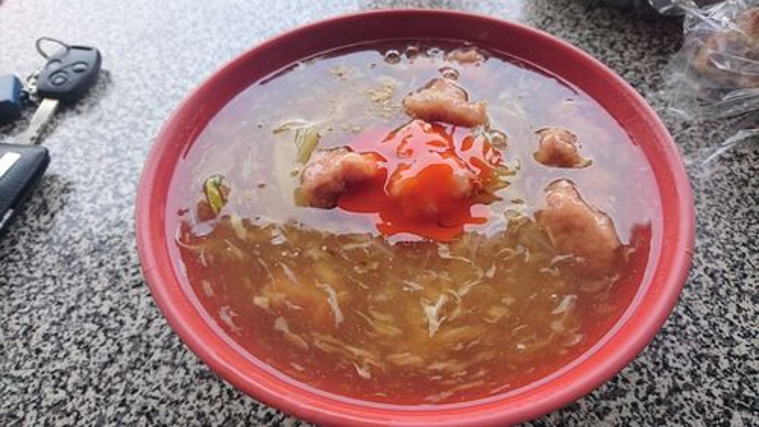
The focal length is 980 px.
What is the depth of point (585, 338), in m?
0.351
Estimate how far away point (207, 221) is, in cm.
38.8
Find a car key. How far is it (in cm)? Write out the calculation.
Pixel: (61, 82)
Endpoints: (25, 142), (84, 46)
Size in pixels = sqrt((84 - 25)^2 + (142 - 46)^2) = 113 px
Real size: about 5.5 cm
Depth = focal length * real size / size in pixels = 980 * 5.5 / 113 = 47.7 cm
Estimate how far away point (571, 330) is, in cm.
35.5
